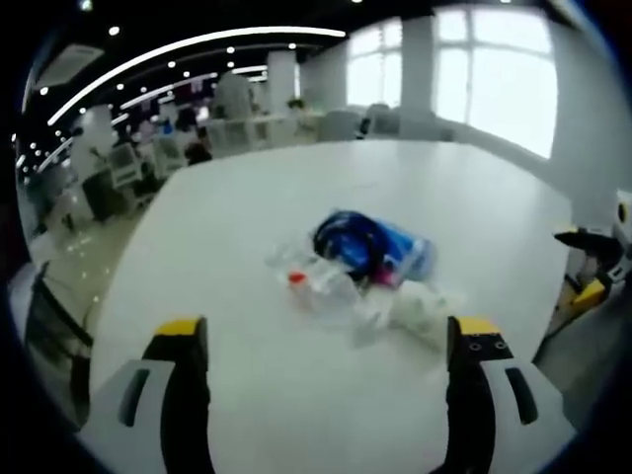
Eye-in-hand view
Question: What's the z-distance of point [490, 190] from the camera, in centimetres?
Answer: 62.1

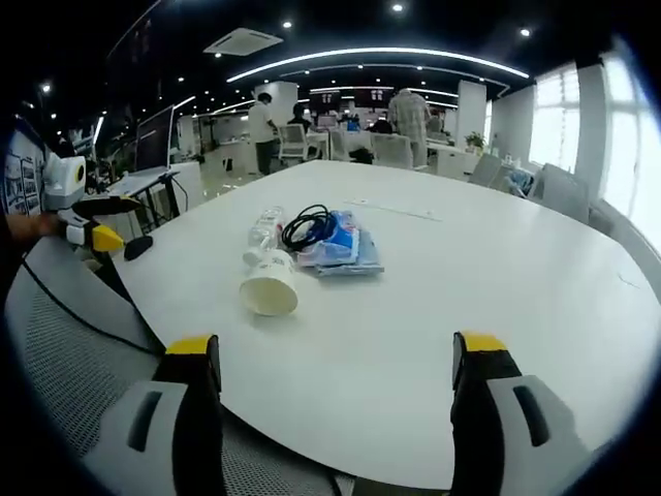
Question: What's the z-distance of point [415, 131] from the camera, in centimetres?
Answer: 230.3

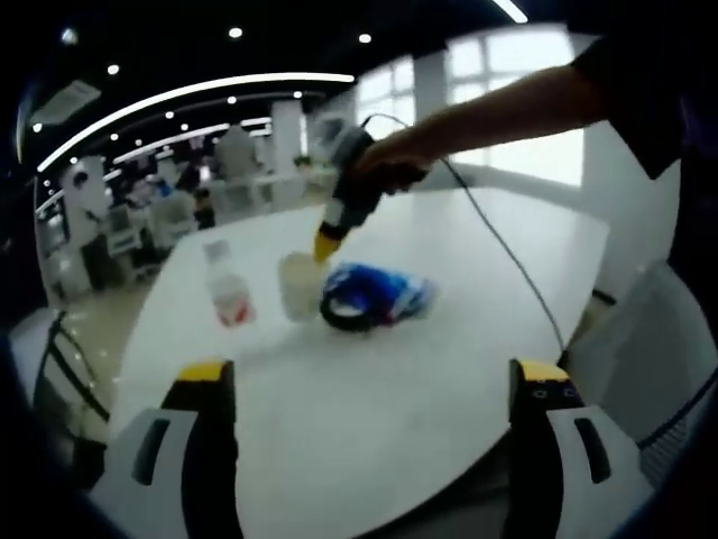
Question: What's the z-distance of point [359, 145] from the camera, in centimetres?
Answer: 26.4

